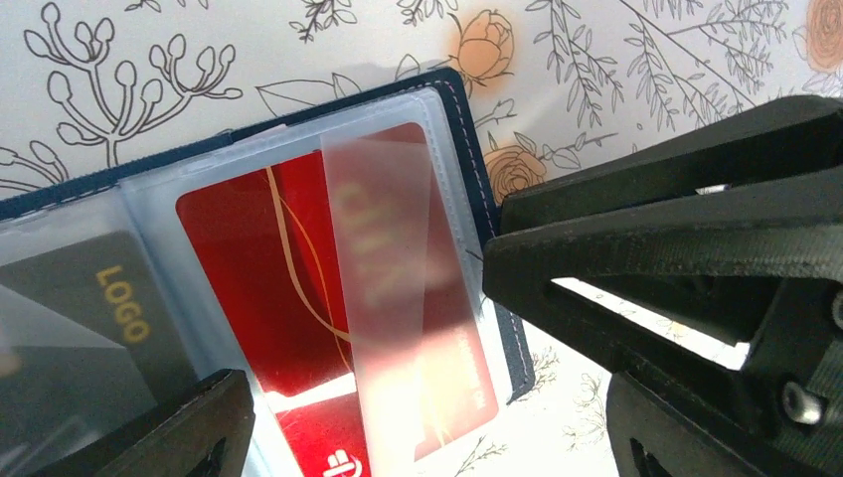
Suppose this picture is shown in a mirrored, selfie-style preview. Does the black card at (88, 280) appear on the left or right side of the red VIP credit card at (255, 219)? right
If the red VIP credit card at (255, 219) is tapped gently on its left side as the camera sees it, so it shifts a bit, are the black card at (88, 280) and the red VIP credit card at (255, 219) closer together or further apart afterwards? further apart
